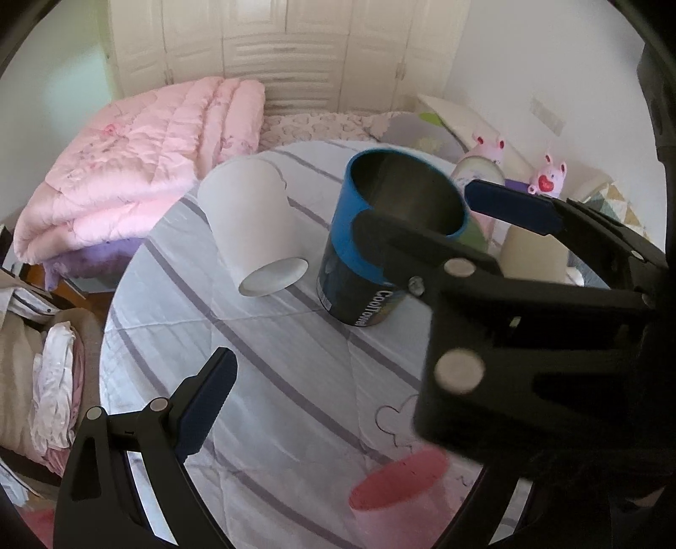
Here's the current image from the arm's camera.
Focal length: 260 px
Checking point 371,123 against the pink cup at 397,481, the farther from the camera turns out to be point 371,123.
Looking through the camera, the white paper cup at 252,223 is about 6.2 inches away.
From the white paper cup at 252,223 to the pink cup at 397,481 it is 7.6 inches.
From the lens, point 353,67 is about 51.4 inches away.
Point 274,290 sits 7.7 inches from the camera.
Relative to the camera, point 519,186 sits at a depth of 23.3 inches.
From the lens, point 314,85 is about 54.9 inches away.
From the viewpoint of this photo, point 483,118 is 46.5 inches away.
